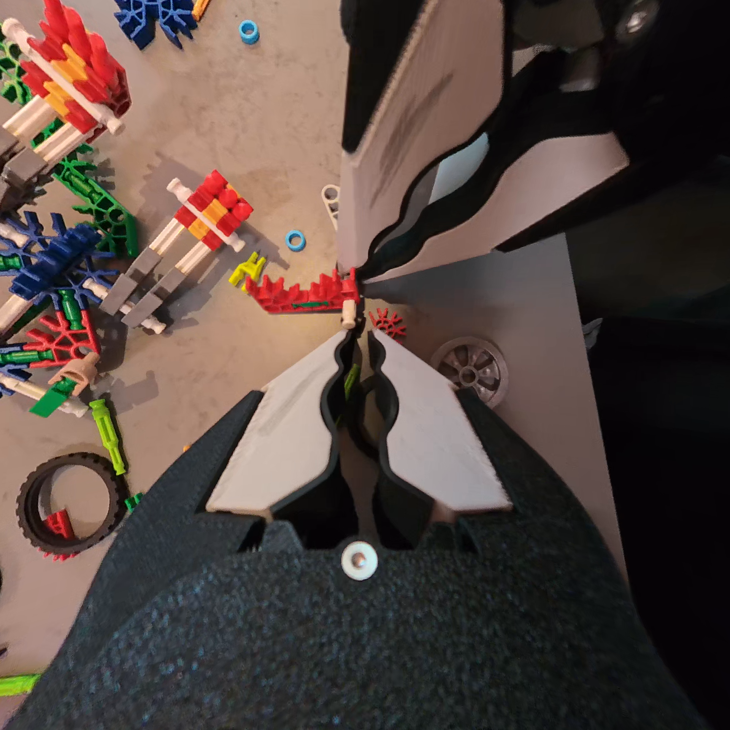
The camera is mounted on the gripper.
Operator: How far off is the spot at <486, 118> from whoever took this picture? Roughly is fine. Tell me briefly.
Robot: The camera is 7 centimeters from the spot at <486, 118>.
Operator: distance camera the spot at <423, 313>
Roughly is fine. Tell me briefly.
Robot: 16 centimeters, roughly.
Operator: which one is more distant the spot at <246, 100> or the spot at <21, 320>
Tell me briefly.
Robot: The spot at <246, 100>.
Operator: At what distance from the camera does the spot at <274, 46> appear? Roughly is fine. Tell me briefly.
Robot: Its depth is about 16 centimeters.
